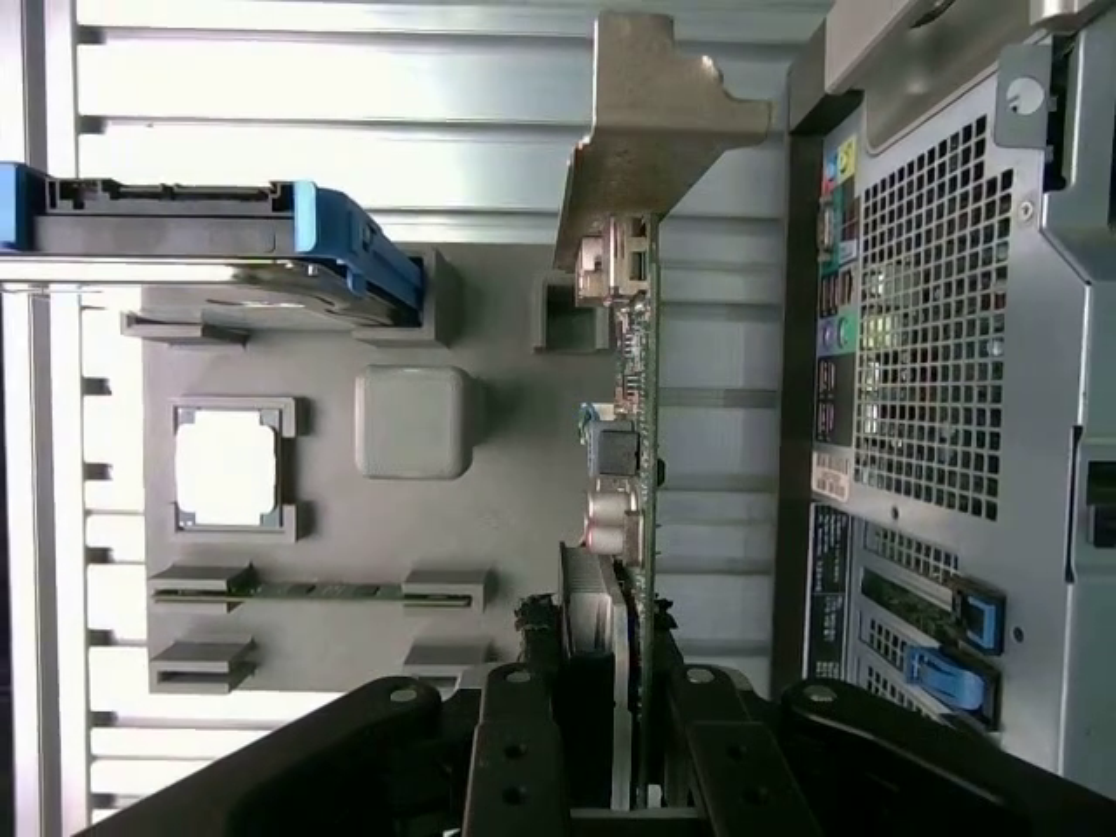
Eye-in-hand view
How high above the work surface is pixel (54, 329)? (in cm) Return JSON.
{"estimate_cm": 0.0}
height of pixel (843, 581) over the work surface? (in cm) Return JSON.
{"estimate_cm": 1.5}
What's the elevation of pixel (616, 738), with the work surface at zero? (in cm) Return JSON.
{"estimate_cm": 20.0}
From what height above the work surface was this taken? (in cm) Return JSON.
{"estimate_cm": 31.7}
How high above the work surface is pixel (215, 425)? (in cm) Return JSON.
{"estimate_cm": 2.3}
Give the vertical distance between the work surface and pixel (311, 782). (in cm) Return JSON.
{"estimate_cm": 23.6}
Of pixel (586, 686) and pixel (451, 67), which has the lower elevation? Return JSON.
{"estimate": "pixel (451, 67)"}
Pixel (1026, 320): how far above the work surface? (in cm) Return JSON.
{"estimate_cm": 14.7}
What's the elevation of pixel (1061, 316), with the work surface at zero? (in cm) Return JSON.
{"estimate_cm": 15.9}
